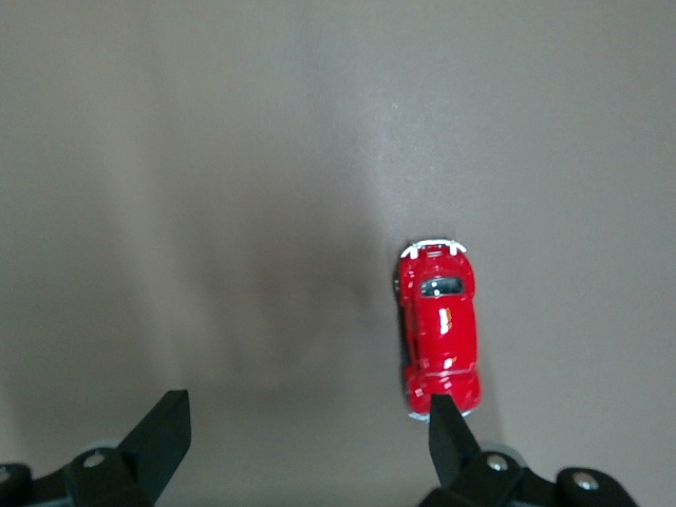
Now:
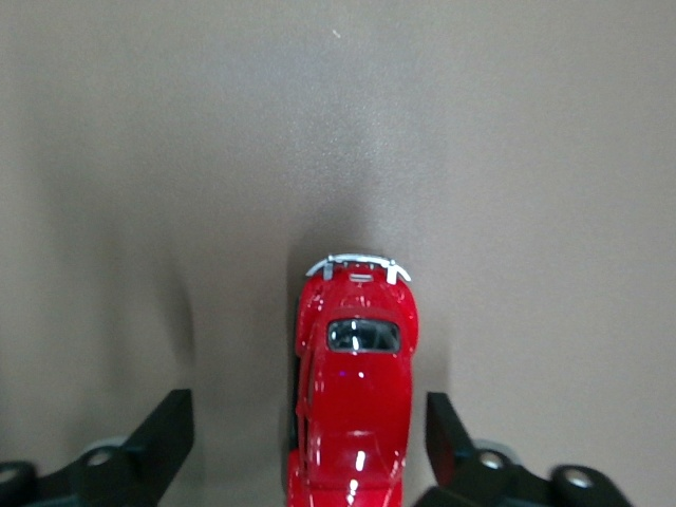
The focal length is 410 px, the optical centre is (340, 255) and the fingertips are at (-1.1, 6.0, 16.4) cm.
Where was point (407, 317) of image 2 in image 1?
[466, 273]
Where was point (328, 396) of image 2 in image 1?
[425, 326]
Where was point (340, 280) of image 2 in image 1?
[422, 257]
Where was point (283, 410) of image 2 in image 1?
[398, 341]
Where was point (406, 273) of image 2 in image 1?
[462, 246]
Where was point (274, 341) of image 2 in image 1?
[386, 298]
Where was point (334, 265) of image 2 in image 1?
[416, 249]
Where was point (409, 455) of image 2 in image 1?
[481, 360]
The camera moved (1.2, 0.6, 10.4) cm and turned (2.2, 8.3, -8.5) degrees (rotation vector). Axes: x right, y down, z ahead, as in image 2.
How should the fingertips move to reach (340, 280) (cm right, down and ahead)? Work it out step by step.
Match in image 1: (422, 257)
Lens distortion: small
Corrected for the turn = (422, 257) rotated by (-2.2, -8.3, 8.5) degrees = (360, 280)
Disparity in x = 360 − 340 = 20 px
Pixels from centre = 360 − 340 = 20 px
Depth = (focal length × move right − pixels from centre × move ahead) ÷ disparity = (410 × 1.2 − 20 × 10.4) ÷ 20 = (492 − 208) ÷ 20 = 284 ÷ 20 = 14.2 cm
Right of the camera = (x − centre x) × depth ÷ focal length = (340 − 340) × 14.2 ÷ 410 = 0.0 cm
Down from the camera = (y − centre y) × depth ÷ focal length = (280 − 255) × 14.2 ÷ 410 = 0.9 cm
Offset = (right, down, depth) − fingertips = (0.0, 0.9, 14.2) − (-1.1, 6.0, 16.4) = (1.1, -5.1, -2.2) cm
Would the fingertips close on that exact spot? no
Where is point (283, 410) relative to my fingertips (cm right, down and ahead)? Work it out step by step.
Match in image 1: (398, 341)
Lens distortion: small
Corrected for the turn = (398, 341) rotated by (-2.2, -8.3, 8.5) degrees = (324, 360)
Disparity in y = 360 − 410 = -50 px
Pixels from centre = 360 − 255 = 105 px
Depth = (focal length × move down − pixels from centre × move ahead) ÷ disparity = (410 × 0.6 − 105 × 10.4) ÷ (-50) = (246 − 1092) ÷ (-50) = -846 ÷ (-50) = 16.9 cm
Right of the camera = (x − centre x) × depth ÷ focal length = (283 − 340) × 16.9 ÷ 410 = -2.3 cm
Down from the camera = (y − centre y) × depth ÷ focal length = (410 − 255) × 16.9 ÷ 410 = 6.4 cm
Offset = (right, down, depth) − fingertips = (-2.3, 6.4, 16.9) − (-1.1, 6.0, 16.4) = (-1.2, 0.4, 0.5) cm
Would the fingertips close on that exact spot? yes
